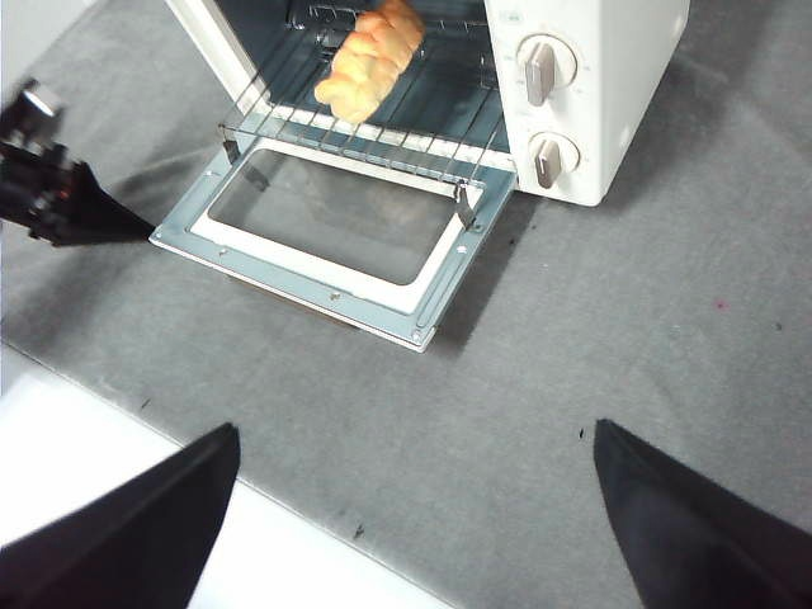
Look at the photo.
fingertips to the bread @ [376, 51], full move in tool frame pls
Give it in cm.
I'd say 3.2 centimeters left, 9.3 centimeters up and 39.0 centimeters forward.

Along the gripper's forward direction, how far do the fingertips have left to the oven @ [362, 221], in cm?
41.7 centimeters along the approach axis.

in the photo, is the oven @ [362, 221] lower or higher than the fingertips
In the photo, the oven @ [362, 221] appears higher than the fingertips.

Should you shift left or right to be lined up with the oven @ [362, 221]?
Looks like left.

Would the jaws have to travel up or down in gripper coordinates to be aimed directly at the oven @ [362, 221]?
In gripper coordinates, the vertical direction toward the oven @ [362, 221] is down.

